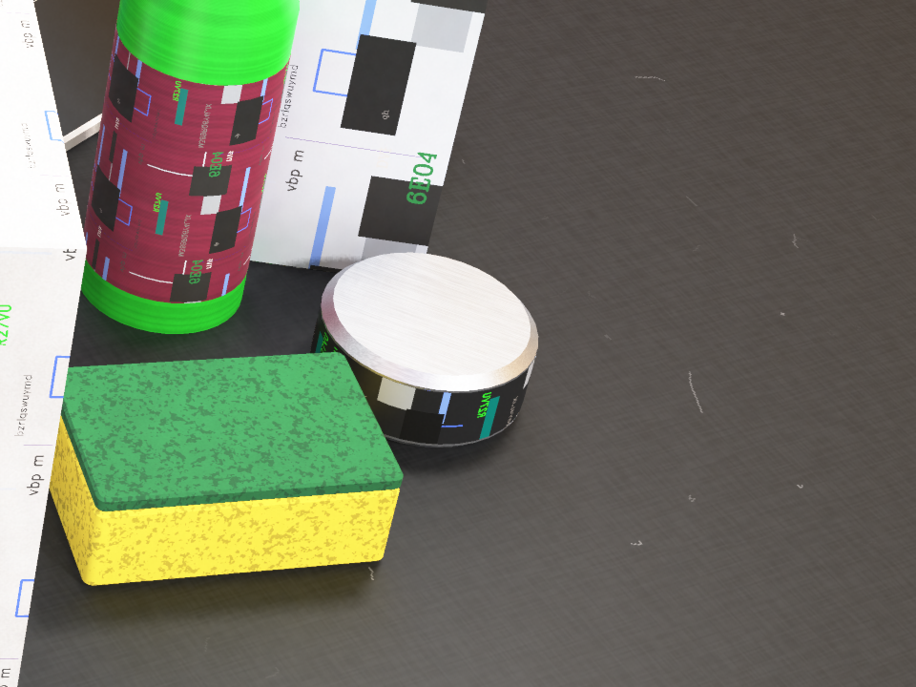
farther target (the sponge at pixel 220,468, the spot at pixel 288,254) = The spot at pixel 288,254
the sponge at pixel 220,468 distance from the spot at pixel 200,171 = 5.2 inches
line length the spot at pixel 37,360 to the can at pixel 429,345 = 16.2 inches
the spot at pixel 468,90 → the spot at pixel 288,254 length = 6.9 inches
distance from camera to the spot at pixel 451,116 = 45.6 inches
